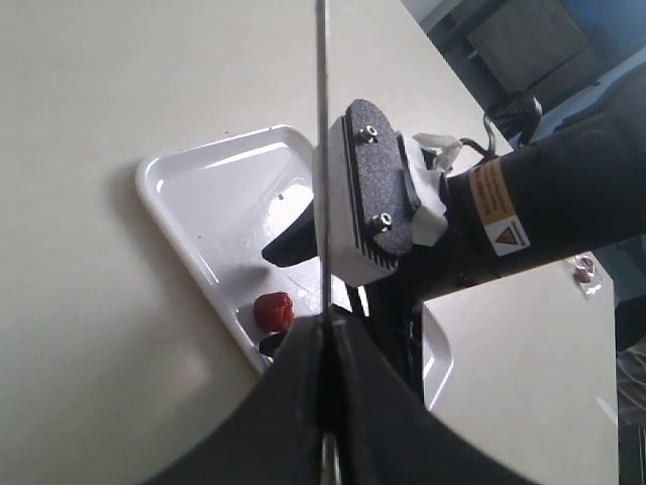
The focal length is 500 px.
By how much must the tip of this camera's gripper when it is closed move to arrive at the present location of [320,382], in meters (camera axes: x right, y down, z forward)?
(-0.002, -0.001, -0.024)

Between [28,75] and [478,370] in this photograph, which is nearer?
[28,75]

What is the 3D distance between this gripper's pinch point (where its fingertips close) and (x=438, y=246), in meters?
0.114

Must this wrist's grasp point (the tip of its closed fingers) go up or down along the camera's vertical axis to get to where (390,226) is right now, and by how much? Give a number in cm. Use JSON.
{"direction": "up", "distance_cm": 2.9}

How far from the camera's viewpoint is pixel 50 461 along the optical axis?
0.206m

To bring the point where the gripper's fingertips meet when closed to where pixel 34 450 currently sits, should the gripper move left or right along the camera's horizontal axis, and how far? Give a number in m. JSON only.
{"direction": "left", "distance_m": 0.119}

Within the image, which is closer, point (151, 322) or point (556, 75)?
point (151, 322)

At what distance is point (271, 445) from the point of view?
67 mm

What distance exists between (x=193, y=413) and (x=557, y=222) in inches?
7.74

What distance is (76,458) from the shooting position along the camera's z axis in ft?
0.699

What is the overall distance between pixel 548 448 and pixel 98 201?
45.4cm

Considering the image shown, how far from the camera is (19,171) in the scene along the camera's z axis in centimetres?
26.0

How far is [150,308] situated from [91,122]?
12.3 centimetres

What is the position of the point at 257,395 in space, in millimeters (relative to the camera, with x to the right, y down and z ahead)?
(-10, 29, 82)

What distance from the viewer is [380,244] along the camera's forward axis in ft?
0.591

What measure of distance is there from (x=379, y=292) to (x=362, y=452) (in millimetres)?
171

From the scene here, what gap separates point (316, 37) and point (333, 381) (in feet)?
1.786

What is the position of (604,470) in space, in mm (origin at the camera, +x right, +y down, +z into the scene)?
(299, 264, 529)

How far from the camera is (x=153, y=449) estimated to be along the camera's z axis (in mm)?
236

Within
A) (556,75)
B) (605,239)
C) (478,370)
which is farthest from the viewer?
(556,75)

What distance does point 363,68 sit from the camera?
639 mm

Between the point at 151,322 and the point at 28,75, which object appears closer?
the point at 151,322

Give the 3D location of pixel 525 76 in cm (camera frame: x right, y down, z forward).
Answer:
(100.1, -70.5, 245.9)

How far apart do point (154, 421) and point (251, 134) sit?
0.743 ft

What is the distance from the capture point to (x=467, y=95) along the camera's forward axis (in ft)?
2.963

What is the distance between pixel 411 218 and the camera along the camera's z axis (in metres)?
0.201

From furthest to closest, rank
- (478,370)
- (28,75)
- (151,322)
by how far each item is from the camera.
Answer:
(478,370) > (28,75) > (151,322)
